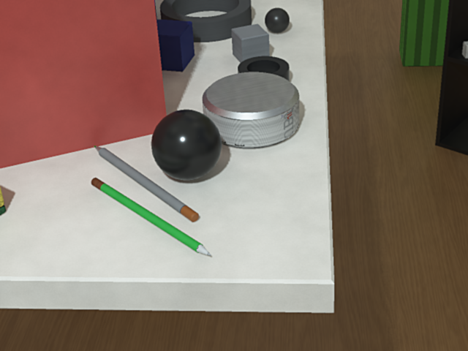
the depth at the ball @ (277, 20)?
A: 90 centimetres
B: 15 centimetres
C: 27 centimetres
D: 49 centimetres
A
What's the distance between the roll of tape @ (211, 24) and the block @ (175, 44)?
A: 3 centimetres
B: 2 centimetres
C: 8 centimetres
D: 5 centimetres
C
Need depth of the roll of tape @ (211, 24) from the camera.
A: 54 centimetres
B: 89 centimetres
C: 33 centimetres
D: 20 centimetres
B
From the camera, how far is the block @ (175, 44)?
A: 39 centimetres
B: 368 centimetres
C: 83 centimetres
D: 174 centimetres
C
Is the ball @ (277, 20) more than 4.2 centimetres in width?
A: No
B: Yes
A
